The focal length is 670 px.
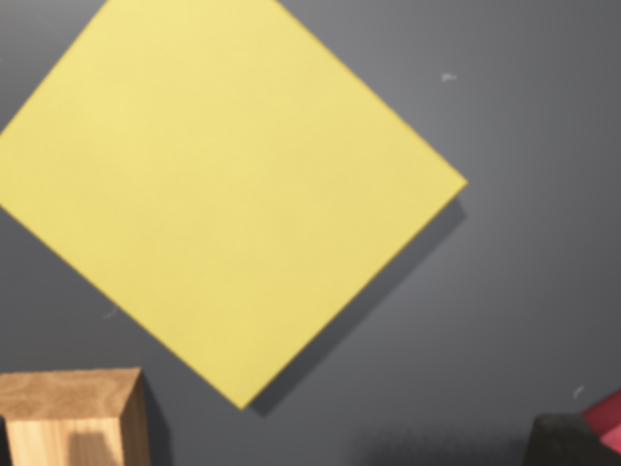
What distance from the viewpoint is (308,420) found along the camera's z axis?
19.6cm

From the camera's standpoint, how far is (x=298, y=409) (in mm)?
195

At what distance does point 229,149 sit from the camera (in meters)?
0.156

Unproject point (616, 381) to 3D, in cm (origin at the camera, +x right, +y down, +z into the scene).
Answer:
(8.5, 4.2, 19.9)

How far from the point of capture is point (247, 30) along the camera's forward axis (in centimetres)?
15.1

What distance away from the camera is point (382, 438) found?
19.8 cm

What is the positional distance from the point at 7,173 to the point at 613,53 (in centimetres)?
15.4

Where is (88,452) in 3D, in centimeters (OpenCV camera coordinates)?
(-5.5, 5.4, 16.0)

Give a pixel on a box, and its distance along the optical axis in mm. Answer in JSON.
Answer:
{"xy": [214, 168], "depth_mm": 157}

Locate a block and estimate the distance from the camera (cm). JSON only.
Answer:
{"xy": [74, 453], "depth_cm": 16.0}

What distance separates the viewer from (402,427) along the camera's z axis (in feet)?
0.649

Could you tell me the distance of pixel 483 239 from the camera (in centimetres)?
18.8

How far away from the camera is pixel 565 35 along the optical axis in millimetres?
178
